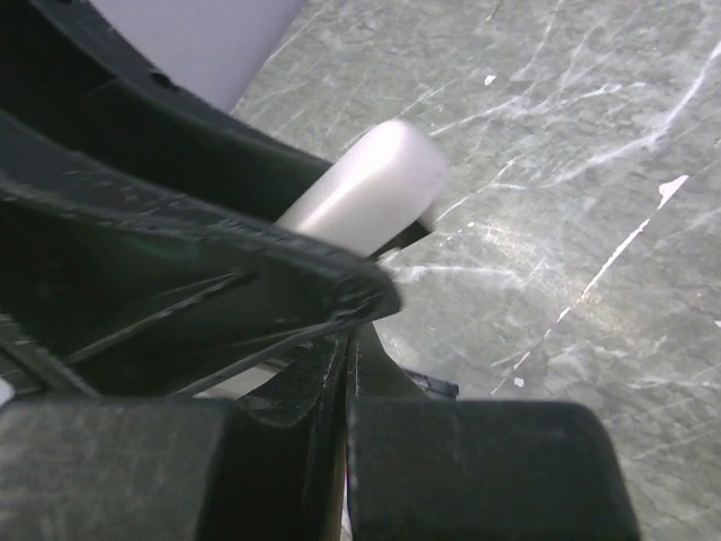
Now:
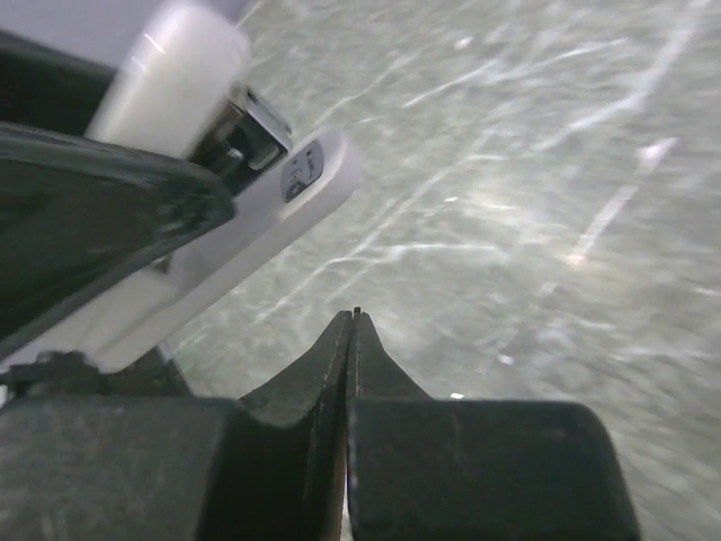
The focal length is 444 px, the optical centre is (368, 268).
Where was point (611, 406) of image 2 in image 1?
[622, 432]
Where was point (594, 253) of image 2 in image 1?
[609, 281]
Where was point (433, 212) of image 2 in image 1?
[452, 236]
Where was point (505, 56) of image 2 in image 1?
[528, 94]
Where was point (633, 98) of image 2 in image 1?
[651, 137]
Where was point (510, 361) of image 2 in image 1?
[522, 383]
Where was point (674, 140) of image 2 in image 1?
[689, 177]
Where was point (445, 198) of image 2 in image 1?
[465, 223]
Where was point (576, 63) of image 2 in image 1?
[596, 103]
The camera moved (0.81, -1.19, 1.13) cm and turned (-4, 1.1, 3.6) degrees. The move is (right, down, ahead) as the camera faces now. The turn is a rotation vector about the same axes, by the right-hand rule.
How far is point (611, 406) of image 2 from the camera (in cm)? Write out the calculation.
Same point in image 1: (622, 432)
Lens distortion: small
Corrected for the turn = (622, 432) rotated by (4, -1.1, -3.6) degrees = (614, 381)
Parallax in y = 381 - 406 = -25 px
Pixels from centre = 381 - 268 = 113 px
Depth = (focal length · move down - pixels from centre · move ahead) / parallax = (444 · (-1.19) - 113 · 1.13) / (-25) = (-528.36 - 127.69) / (-25) = -656.05 / (-25) = 26.2 cm
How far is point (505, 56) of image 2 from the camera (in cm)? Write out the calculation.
Same point in image 1: (528, 94)
Lens distortion: small
Corrected for the turn = (528, 94) rotated by (4, -1.1, -3.6) degrees = (511, 49)
Parallax in y = 49 - 56 = -7 px, too small to triangulate
Depth ≈ 34.3 cm
